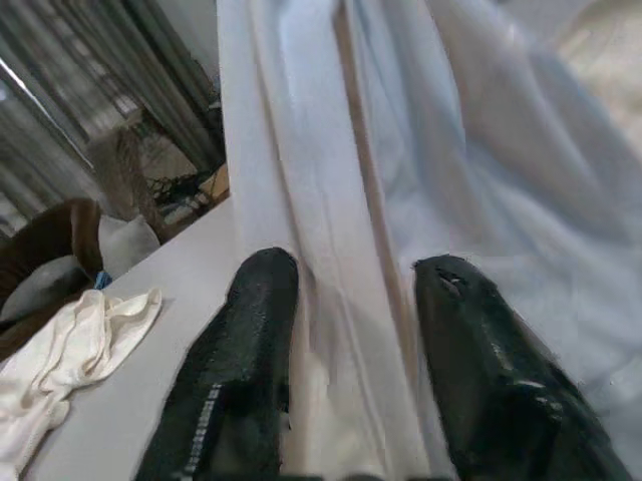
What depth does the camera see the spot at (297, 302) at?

It's 3.4 inches away.

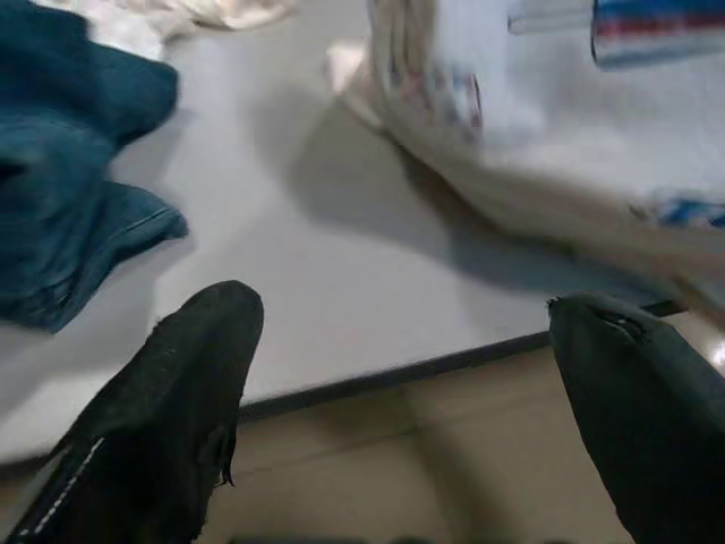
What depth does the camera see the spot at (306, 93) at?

It's 14.2 inches away.

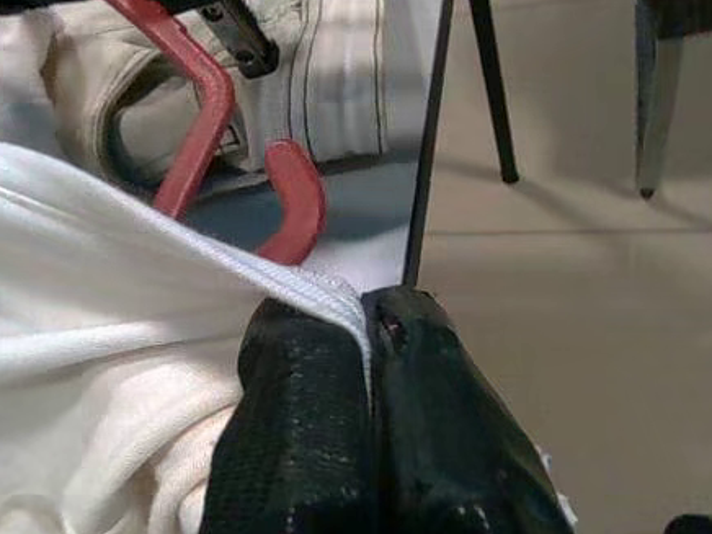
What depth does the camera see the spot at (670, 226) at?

It's 39.2 inches away.

